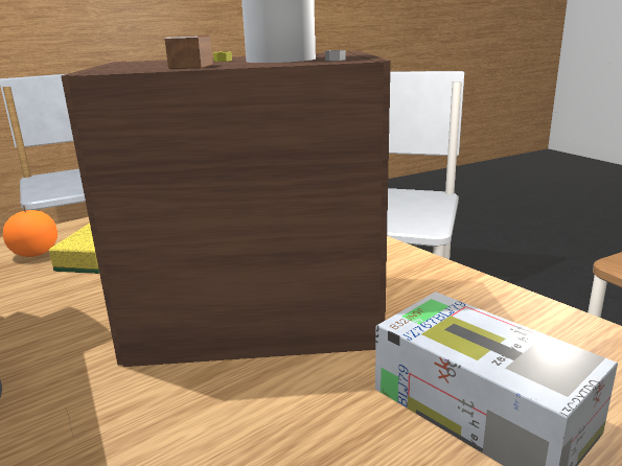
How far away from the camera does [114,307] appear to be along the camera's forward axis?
517 mm

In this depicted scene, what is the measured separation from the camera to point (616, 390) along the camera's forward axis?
1.601 ft

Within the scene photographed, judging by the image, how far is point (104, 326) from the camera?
61.7cm

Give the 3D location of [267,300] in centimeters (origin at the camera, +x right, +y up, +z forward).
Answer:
(-4.3, -6.6, 52.7)

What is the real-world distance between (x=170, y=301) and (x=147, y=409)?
100mm

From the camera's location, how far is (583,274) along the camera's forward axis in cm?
222.3

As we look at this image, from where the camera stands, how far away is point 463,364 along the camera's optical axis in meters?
0.416

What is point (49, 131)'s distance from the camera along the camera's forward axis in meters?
2.169

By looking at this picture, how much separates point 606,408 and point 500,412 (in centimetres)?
9.6

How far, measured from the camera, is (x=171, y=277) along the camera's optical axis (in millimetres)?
510

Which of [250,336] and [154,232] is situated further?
[250,336]

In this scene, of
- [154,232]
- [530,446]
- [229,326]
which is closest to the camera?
[530,446]

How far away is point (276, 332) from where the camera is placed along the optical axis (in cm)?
54.1

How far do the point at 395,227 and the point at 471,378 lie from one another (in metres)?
1.127

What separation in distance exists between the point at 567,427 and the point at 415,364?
0.401ft

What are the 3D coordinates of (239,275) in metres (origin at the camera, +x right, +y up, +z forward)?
(-0.068, -0.041, 0.515)

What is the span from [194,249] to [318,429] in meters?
0.195

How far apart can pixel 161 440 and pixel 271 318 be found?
15.1 centimetres

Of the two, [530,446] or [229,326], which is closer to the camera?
[530,446]

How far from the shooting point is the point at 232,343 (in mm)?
542

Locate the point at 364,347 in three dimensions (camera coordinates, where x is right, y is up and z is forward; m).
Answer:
(0.055, -0.118, 0.555)

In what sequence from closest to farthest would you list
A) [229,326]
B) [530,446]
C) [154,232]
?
[530,446] < [154,232] < [229,326]

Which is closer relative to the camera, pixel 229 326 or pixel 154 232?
pixel 154 232
